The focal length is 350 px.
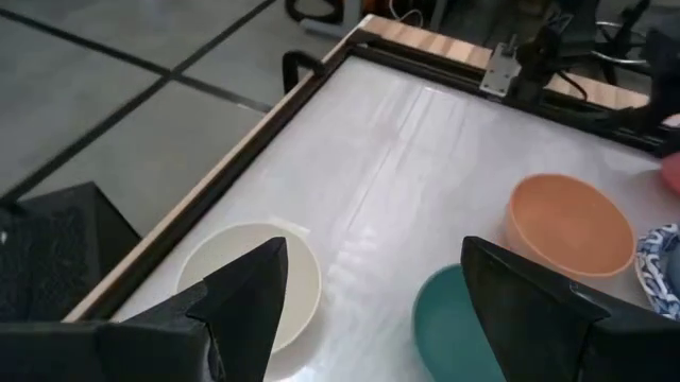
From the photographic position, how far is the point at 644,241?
457 mm

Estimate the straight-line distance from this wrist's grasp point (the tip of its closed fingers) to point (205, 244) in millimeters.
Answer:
309

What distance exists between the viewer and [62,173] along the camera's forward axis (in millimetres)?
1253

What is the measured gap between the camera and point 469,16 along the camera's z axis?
6.791 feet

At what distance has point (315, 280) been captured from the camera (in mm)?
370

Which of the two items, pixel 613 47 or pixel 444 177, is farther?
pixel 613 47

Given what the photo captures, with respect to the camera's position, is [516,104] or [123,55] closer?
[516,104]

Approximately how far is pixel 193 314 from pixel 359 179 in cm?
47.9

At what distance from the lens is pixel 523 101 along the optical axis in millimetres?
657

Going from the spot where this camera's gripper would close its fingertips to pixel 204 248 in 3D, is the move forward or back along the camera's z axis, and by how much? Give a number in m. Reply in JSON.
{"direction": "forward", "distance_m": 0.262}

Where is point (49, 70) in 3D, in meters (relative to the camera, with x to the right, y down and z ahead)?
(-1.364, -0.570, 1.580)

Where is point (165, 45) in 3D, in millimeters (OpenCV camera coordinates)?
(-929, -775, 1782)

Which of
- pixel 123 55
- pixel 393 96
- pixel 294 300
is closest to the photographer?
pixel 294 300

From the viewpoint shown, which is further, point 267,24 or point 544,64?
point 267,24

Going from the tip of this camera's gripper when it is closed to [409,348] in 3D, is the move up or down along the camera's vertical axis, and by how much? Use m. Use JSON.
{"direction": "down", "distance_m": 0.157}

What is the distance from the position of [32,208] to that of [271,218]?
592 mm

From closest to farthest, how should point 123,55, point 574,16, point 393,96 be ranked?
point 574,16 < point 393,96 < point 123,55

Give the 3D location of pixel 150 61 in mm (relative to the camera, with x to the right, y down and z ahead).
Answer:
(-955, -655, 1689)

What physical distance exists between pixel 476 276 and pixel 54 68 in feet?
6.989

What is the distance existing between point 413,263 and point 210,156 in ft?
3.692

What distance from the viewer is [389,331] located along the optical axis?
398 millimetres

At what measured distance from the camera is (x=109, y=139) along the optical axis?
1.366 meters

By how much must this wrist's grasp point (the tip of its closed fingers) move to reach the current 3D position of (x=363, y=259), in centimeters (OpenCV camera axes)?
(1.7, 6.8, 34.3)

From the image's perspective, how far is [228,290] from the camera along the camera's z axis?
7.0 cm

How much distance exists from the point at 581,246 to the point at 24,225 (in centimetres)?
98.8

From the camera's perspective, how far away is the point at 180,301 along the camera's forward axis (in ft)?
0.214

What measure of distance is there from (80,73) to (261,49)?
33.69 inches
